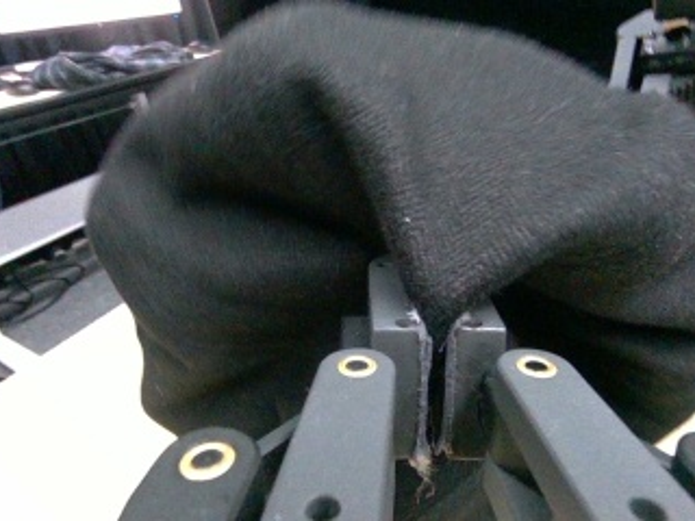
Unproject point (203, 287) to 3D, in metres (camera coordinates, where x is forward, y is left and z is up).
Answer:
(0.100, 0.030, -0.006)

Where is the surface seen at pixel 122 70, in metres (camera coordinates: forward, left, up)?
(1.198, 0.555, 0.471)

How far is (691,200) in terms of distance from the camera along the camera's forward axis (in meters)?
0.08

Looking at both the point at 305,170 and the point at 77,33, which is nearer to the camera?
the point at 305,170

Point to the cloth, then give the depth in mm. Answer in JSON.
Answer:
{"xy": [405, 183], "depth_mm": 80}

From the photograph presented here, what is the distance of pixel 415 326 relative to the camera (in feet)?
0.26

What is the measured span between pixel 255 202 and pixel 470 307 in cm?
4.8

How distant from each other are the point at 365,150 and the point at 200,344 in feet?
0.20

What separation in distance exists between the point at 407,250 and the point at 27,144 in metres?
1.96

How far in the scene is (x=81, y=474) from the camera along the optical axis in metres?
0.37

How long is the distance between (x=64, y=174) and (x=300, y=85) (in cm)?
199.8

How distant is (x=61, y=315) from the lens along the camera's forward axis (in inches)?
65.81

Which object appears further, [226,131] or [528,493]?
[226,131]

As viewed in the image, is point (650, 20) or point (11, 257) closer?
point (650, 20)

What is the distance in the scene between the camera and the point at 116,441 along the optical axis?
0.40 meters

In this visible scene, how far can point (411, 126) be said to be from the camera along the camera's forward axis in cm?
8.4

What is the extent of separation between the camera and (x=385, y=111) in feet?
0.27

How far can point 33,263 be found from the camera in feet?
6.47
